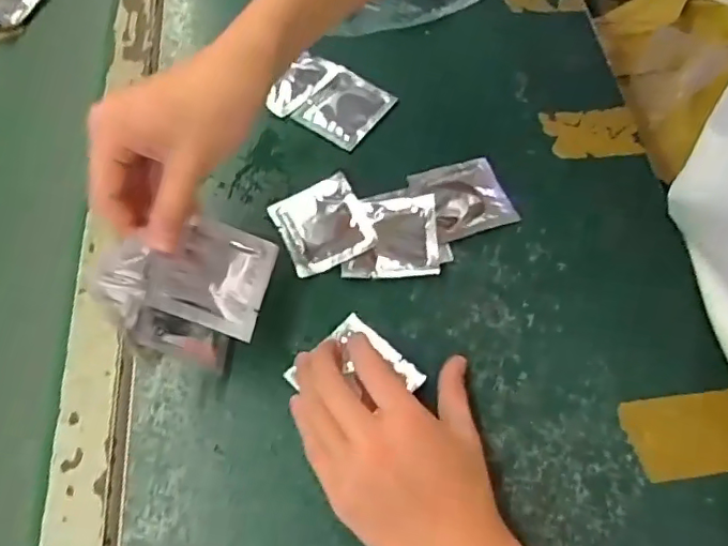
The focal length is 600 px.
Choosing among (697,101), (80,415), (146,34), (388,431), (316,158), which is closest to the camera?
(388,431)

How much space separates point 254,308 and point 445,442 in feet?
0.46

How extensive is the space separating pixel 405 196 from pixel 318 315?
0.376 ft

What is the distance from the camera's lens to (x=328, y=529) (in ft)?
1.16

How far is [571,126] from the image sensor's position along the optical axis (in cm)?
50.2

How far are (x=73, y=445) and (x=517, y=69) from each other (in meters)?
0.46

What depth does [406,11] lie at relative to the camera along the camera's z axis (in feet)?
1.81

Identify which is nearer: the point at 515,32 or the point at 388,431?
the point at 388,431

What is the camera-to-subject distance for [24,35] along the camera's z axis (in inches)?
21.91

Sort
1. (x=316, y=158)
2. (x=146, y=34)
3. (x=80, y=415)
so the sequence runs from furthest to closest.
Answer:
(x=146, y=34) > (x=316, y=158) > (x=80, y=415)

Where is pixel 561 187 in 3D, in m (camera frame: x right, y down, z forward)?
(0.155, -0.067, 0.473)

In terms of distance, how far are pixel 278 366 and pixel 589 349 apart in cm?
20.7

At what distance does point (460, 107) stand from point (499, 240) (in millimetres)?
136

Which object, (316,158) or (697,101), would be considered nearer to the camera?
(316,158)

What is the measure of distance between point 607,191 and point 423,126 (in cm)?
15.4

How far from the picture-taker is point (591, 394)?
0.39m

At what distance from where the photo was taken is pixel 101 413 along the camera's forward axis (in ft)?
1.26

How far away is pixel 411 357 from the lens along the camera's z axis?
1.311 feet

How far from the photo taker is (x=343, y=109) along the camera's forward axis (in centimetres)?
51.0

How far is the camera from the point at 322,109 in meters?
0.50

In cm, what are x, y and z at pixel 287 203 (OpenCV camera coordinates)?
(-5.8, -5.3, 46.0)

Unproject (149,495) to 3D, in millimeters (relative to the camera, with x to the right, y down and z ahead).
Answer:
(-128, 133, 362)

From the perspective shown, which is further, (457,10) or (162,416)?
(457,10)
